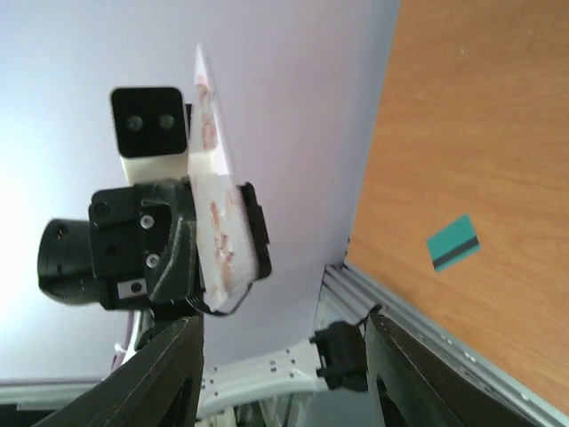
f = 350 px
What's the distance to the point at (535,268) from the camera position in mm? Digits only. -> 375
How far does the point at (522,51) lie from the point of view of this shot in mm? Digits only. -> 420
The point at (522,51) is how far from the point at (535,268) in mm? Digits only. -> 260
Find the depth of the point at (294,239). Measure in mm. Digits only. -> 795
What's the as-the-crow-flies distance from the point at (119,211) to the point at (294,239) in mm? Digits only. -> 613
